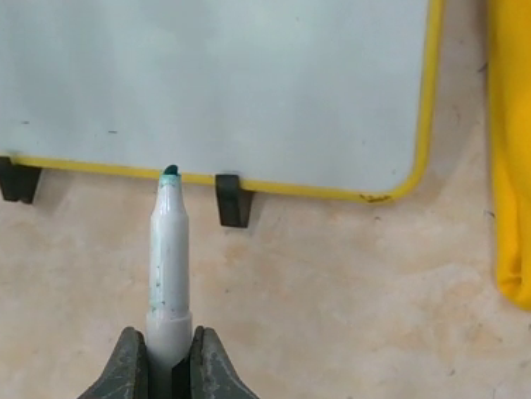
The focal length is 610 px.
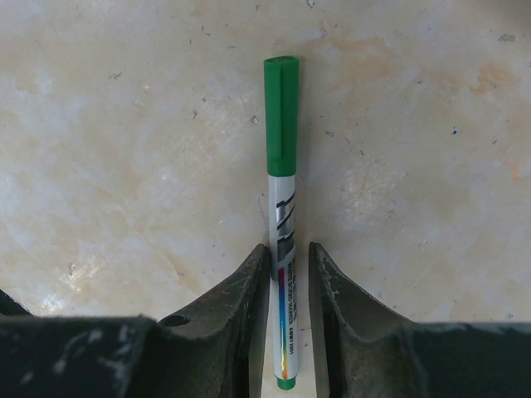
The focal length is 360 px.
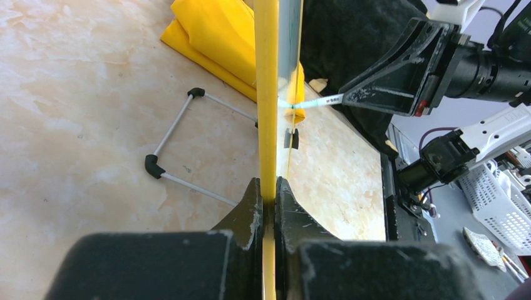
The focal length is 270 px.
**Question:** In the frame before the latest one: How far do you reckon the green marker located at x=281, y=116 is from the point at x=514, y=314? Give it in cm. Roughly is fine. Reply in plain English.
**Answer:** Approximately 14 centimeters.

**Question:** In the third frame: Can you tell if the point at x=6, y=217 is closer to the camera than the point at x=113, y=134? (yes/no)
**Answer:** yes

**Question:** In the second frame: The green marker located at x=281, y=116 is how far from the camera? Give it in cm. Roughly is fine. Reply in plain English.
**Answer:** Somewhere near 13 centimeters.

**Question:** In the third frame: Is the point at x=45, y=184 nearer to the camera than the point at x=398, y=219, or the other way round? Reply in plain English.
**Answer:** The point at x=45, y=184 is closer.

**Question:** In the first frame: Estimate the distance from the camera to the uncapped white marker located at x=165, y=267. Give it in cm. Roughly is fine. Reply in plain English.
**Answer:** About 12 centimeters from the camera.

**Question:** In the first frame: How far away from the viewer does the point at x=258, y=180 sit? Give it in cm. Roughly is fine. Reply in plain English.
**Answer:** Close to 34 centimeters.

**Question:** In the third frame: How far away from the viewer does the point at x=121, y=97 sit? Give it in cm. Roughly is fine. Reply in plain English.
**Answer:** That's 29 centimeters.

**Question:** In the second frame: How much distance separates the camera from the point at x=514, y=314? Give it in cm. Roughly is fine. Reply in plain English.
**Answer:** Estimated at 15 centimeters.

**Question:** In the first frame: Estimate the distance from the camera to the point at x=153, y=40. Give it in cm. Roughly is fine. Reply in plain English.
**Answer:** Somewhere near 31 centimeters.

